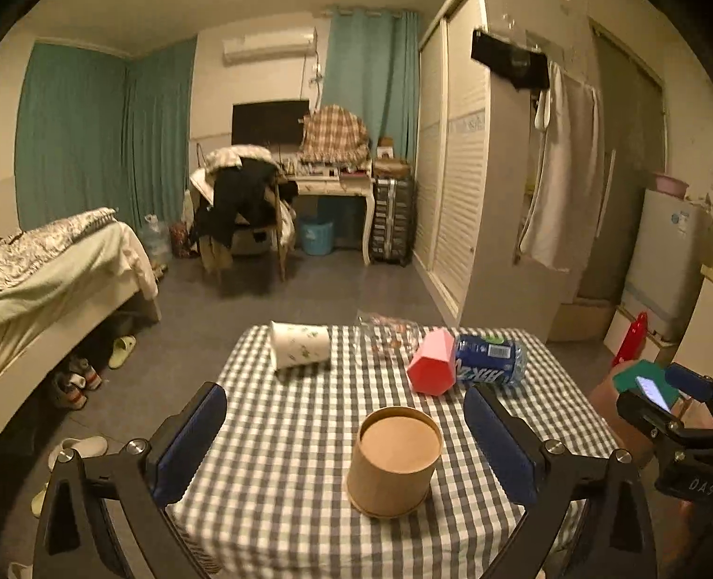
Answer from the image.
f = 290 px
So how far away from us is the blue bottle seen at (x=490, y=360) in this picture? 372 millimeters.
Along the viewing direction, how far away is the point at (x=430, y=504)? 226 millimeters.
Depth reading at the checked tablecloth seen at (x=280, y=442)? 293 millimeters.
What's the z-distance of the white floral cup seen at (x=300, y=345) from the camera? 397 millimeters.
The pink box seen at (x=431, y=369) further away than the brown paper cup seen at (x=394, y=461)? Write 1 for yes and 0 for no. 1
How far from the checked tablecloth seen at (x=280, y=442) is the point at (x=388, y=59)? 2877 millimeters.
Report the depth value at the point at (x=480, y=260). 1198 millimeters.
